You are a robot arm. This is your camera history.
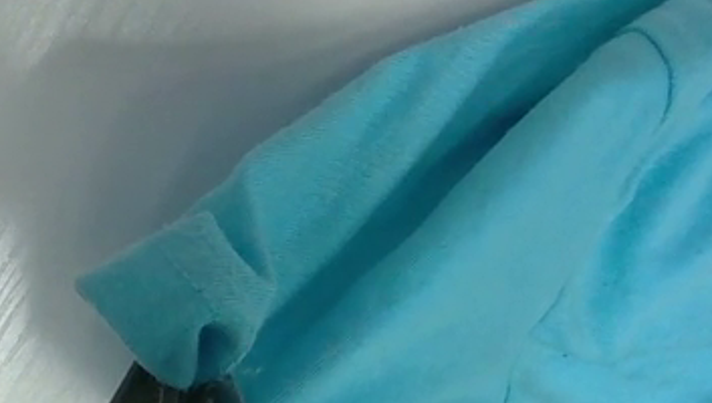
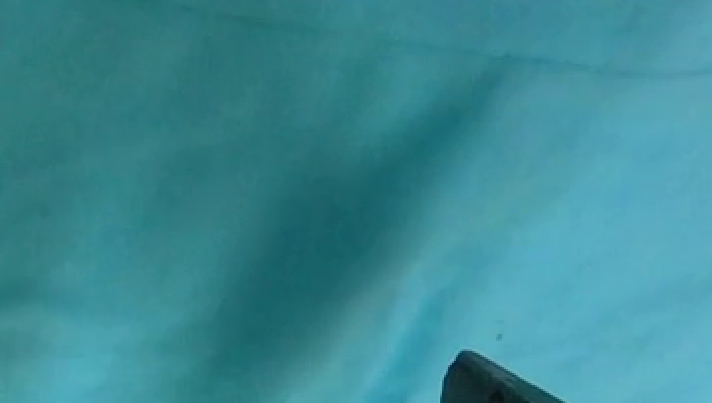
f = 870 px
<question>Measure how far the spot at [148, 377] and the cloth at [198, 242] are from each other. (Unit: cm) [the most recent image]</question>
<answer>2.9 cm.</answer>
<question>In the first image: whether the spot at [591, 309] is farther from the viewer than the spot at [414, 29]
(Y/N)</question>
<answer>Y.</answer>
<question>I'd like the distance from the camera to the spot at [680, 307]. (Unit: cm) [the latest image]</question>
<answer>20.5 cm.</answer>
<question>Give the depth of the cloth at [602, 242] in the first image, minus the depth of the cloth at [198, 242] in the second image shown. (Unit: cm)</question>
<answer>8.9 cm.</answer>
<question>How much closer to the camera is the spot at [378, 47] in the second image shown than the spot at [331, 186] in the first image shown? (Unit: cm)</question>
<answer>4.2 cm.</answer>
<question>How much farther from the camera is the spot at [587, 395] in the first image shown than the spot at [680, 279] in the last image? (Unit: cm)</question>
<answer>6.8 cm.</answer>
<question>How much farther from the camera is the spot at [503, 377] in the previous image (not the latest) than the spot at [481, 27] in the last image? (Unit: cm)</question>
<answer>8.8 cm.</answer>
